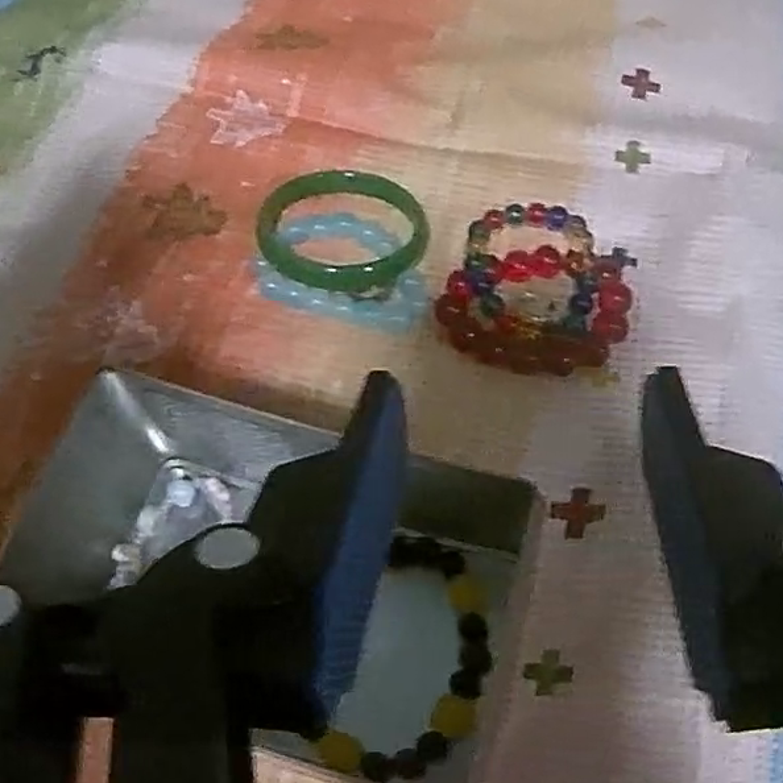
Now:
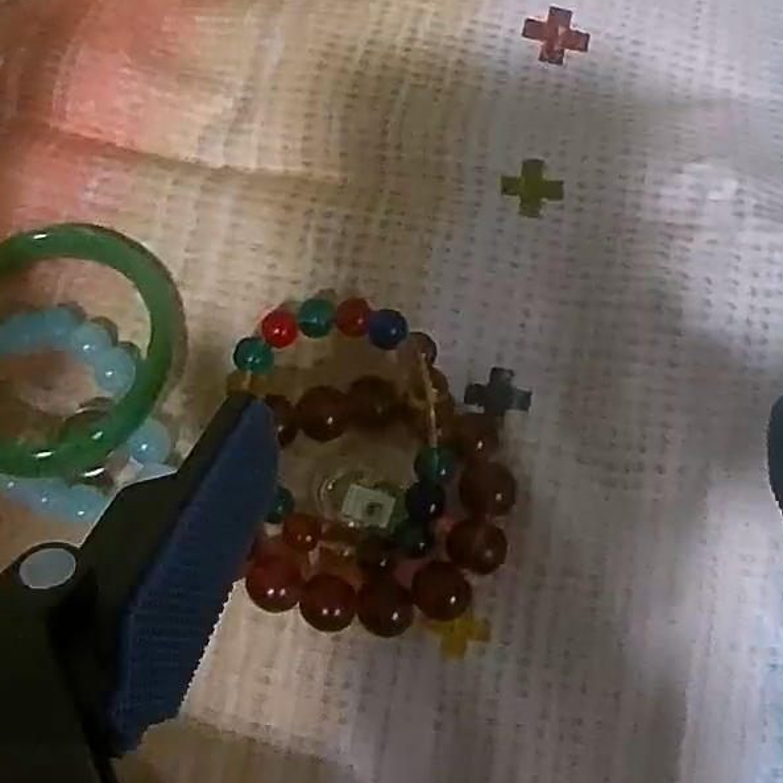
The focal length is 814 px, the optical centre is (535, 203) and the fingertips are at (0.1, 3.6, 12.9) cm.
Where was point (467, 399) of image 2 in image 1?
[602, 257]
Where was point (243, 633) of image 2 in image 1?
[467, 382]
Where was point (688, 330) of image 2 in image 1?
[726, 223]
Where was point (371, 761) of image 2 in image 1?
[547, 449]
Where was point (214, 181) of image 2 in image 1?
[442, 154]
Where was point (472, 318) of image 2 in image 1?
[601, 223]
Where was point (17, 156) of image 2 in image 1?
[301, 137]
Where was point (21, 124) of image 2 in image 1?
[301, 120]
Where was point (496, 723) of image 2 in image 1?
[622, 428]
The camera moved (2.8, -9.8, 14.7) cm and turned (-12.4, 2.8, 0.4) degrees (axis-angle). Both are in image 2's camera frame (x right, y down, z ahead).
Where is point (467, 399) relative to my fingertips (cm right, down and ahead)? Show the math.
Same point in image 1: (602, 257)
Lens distortion: small
Without the rotation = (602, 257) rotated by (12.4, -2.8, -0.4) degrees = (562, 80)
Parallax in y = 80 - 399 = -319 px
Pixels from centre = 80 - 203 = -123 px
Depth = (focal length * move down - pixels from centre * move ahead) / parallax = (814 * (-9.8) - (-123) * 14.7) / (-319) = (-7977.2 - (-1808.1)) / (-319) = -6169.1 / (-319) = 19.3 cm
Right of the camera = (x - centre x) * depth / focal length = (467 - 535) * 19.3 / 814 = -1.6 cm
Down from the camera = (y - centre y) * depth / focal length = (399 - 203) * 19.3 / 814 = 4.6 cm
From the fingertips = (right, down, depth) - fingertips = (-1.6, 4.6, 19.3) - (0.1, 3.6, 12.9) = (-1.7, 1.0, 6.4) cm
If I closed now, would that point be between the fingertips? no
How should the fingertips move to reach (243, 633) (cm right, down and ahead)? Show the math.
Same point in image 1: (467, 382)
Lens distortion: too large to triangulate
Depth by eye: about 15.9 cm
Right of the camera: about -6.7 cm
Down from the camera: about 9.9 cm
From the fingertips = (right, down, depth) - fingertips = (-6.7, 9.9, 15.9) - (0.1, 3.6, 12.9) = (-6.8, 6.3, 3.0) cm
If I closed now, would that point be between the fingertips? no
